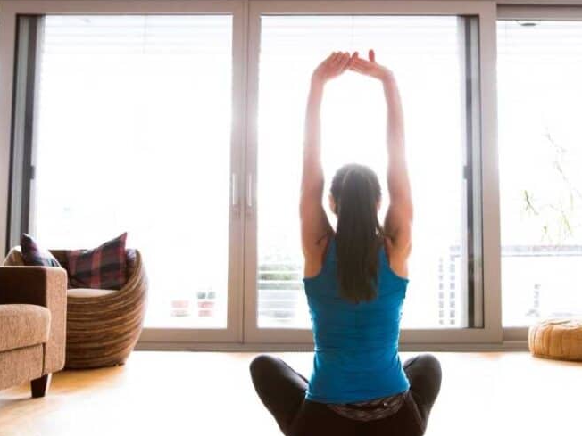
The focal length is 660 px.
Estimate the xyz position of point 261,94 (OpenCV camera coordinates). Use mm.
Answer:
(-214, -927, 4922)

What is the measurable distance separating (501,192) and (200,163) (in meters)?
2.26

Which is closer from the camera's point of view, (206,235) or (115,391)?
(115,391)

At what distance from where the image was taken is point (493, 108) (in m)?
4.76

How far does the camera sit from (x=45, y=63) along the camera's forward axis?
510cm

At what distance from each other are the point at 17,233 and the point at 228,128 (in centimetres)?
171

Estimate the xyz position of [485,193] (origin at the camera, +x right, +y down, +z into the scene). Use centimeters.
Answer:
(141, -18, 470)

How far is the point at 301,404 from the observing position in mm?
1861

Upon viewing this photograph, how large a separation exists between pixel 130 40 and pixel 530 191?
10.6 ft

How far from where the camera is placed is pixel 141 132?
5.02 m

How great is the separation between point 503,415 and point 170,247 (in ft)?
9.92

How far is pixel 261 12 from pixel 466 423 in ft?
11.6

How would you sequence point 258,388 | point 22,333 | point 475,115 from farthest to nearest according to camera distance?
point 475,115 → point 22,333 → point 258,388

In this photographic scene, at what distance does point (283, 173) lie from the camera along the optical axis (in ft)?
16.0

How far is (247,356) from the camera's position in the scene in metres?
4.38

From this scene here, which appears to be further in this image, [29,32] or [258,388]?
[29,32]

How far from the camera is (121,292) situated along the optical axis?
13.0 feet

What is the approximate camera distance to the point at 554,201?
4836 mm

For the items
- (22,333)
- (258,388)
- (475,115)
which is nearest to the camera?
(258,388)

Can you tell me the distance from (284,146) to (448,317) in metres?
1.75

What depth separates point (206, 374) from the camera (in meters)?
3.61

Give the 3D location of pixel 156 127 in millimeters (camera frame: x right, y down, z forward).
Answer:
(-1010, -687, 5014)

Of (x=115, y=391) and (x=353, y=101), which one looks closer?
(x=115, y=391)
